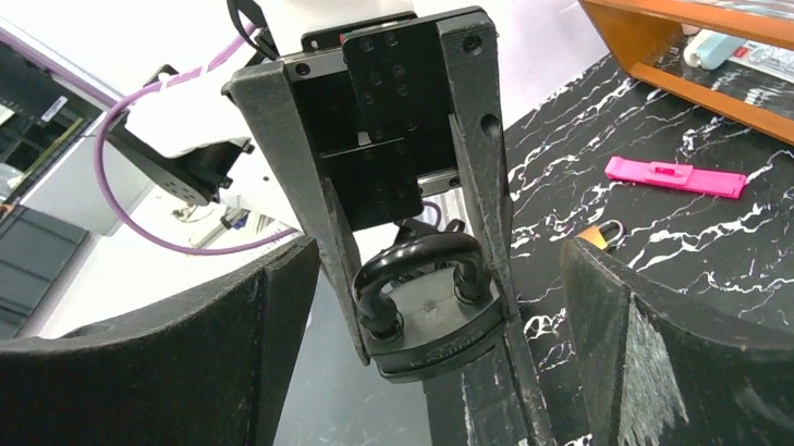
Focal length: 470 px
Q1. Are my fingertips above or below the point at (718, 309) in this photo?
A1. In the photo, the fingertips are above the point at (718, 309).

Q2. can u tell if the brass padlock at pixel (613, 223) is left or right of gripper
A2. Hmm, right.

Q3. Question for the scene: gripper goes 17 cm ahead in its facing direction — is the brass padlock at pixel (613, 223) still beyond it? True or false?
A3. True.

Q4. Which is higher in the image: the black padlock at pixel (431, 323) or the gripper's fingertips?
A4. The gripper's fingertips are higher in the image.

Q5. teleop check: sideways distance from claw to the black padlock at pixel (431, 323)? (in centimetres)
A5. Around 0.3 cm left.

